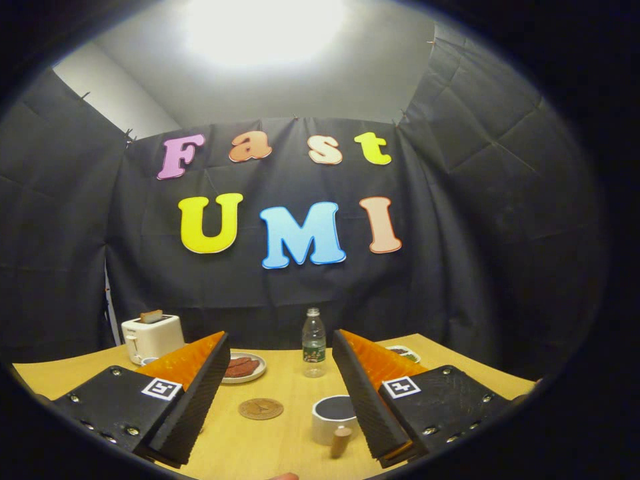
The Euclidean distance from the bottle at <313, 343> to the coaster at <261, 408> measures 21.9 cm.
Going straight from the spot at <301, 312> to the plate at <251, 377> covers 45.2 cm.
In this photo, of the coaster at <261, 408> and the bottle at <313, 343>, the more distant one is the bottle.
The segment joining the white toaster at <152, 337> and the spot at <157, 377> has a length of 54.0 cm.
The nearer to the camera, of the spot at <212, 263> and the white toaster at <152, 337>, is the white toaster at <152, 337>.
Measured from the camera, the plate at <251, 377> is 40.7 cm away.
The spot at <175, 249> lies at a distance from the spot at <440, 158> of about 132.9 cm.
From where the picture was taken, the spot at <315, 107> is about 135.0 cm away.
